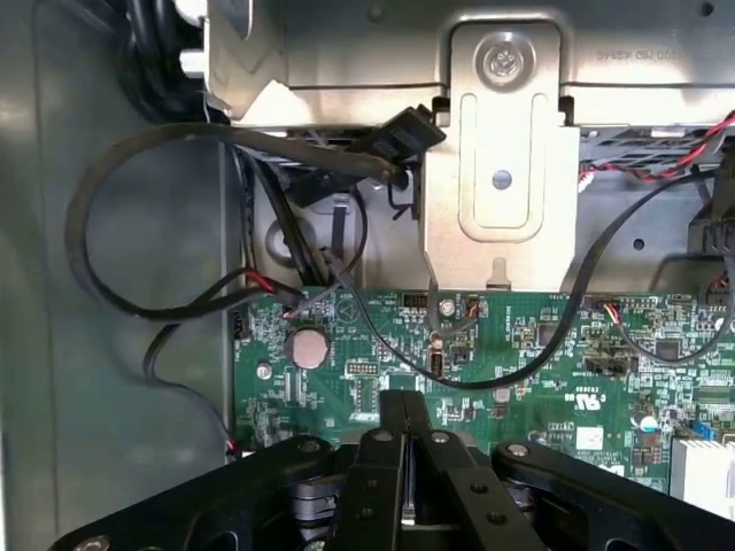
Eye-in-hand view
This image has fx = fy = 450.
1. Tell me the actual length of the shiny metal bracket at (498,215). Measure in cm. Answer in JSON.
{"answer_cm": 8.1}
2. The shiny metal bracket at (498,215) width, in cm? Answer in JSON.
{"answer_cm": 4.7}
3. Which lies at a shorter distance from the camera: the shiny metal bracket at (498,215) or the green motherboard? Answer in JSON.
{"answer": "shiny metal bracket"}
